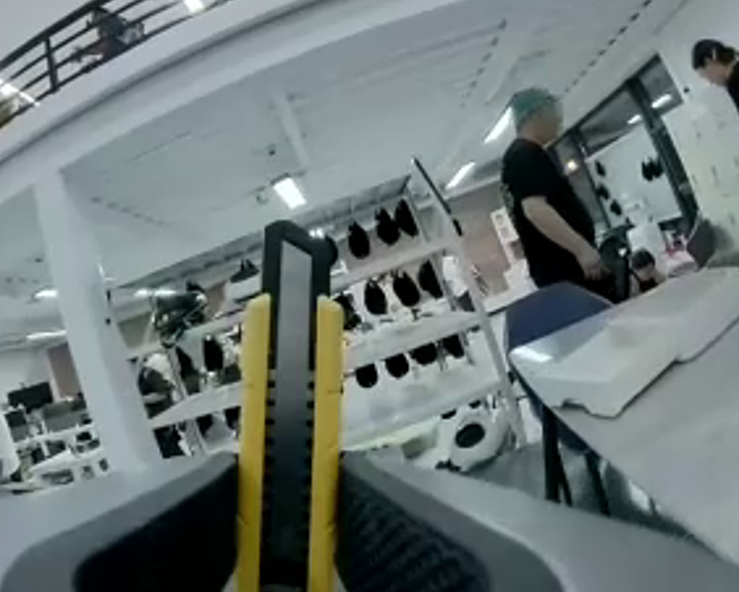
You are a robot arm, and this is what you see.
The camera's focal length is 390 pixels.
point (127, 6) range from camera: 6.8 feet
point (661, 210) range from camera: 15.3 feet
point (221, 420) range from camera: 8.8 feet
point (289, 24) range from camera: 6.3 feet
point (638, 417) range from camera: 1.8 feet
